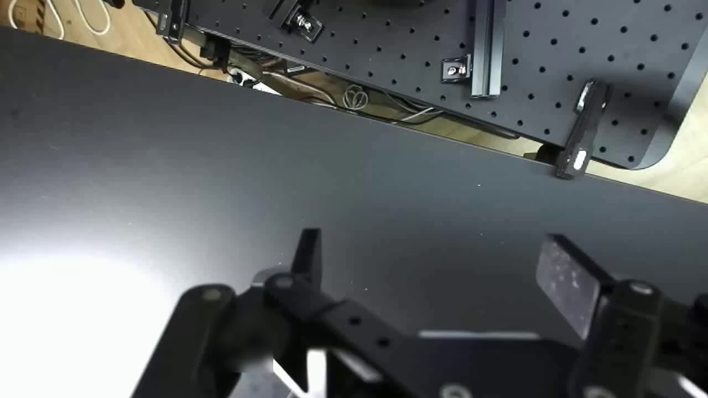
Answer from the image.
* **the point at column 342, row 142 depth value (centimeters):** 51
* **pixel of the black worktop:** column 386, row 183
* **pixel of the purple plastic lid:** No purple plastic lid in this image
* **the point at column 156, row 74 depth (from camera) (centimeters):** 56
